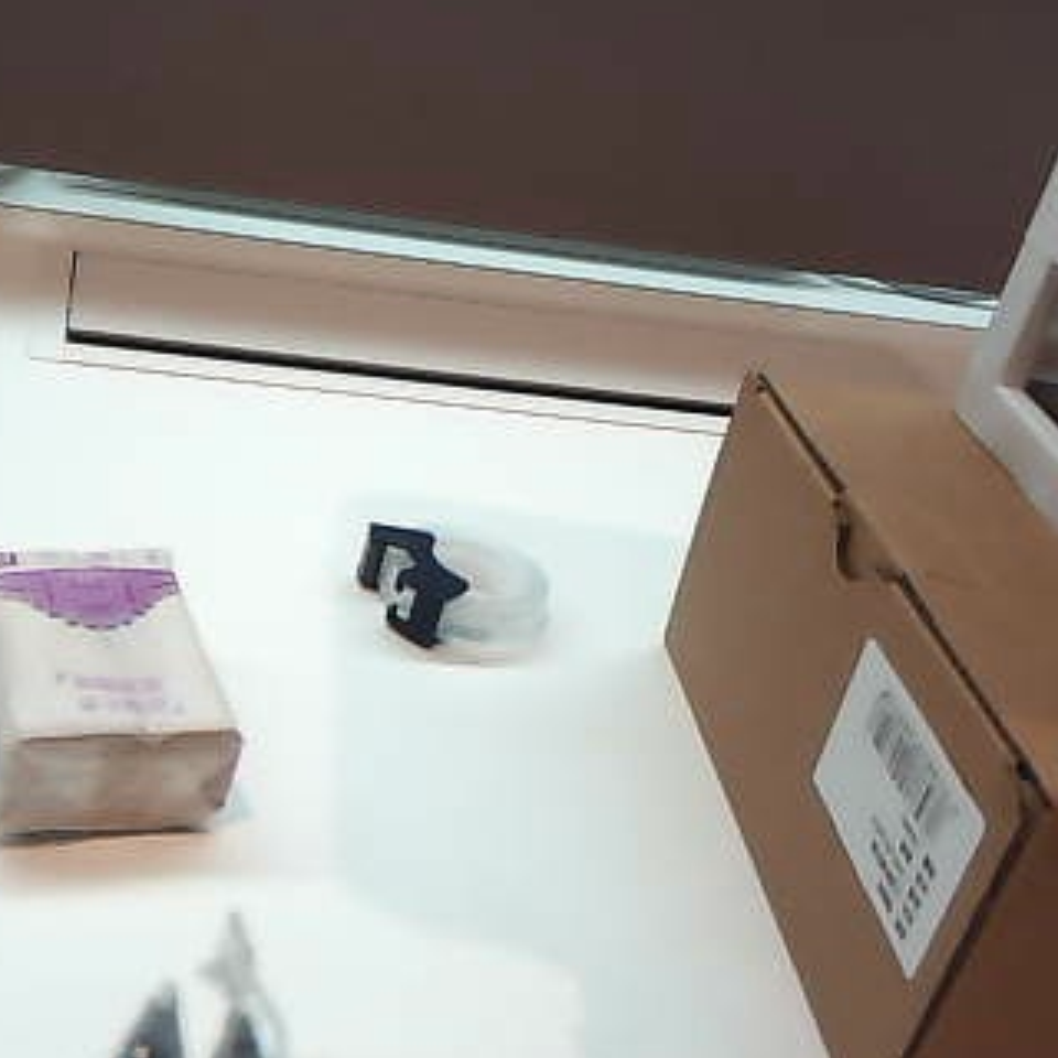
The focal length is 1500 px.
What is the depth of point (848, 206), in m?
0.71
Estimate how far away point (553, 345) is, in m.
0.64
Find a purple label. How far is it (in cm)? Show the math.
Position in the image: (87, 600)
Edges: (1, 596), (166, 596)
Size in the image = 166 − 1 = 165 px
Physical size ≈ 3.9 cm
Distance = focal length × physical size / size in the image = 1500 × 3.9 / 165 = 35.5 cm
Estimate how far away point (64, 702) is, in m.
0.33
